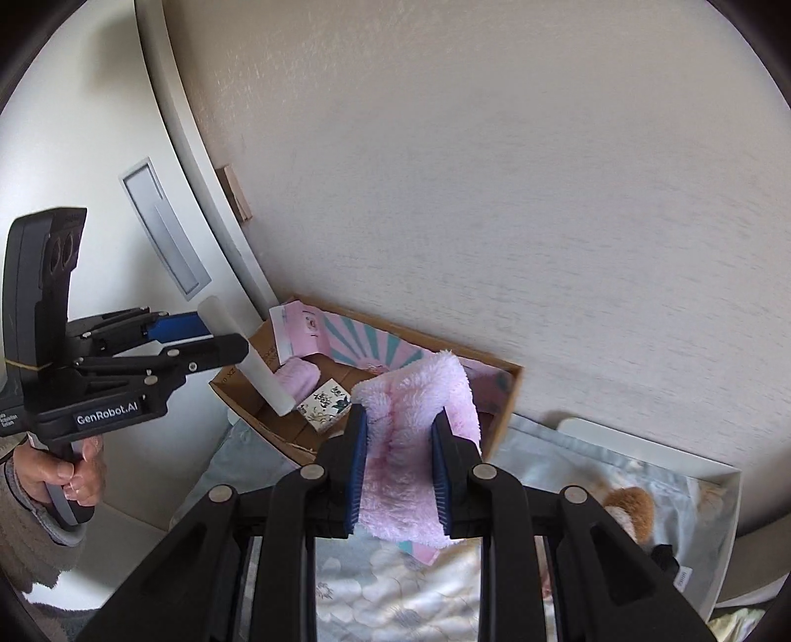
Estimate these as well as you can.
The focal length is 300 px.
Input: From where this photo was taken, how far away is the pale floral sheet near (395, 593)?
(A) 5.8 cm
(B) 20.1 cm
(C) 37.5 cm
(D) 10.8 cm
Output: B
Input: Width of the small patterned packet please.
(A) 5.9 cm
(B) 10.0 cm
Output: A
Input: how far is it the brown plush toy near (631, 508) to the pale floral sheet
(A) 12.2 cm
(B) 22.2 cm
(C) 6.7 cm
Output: B
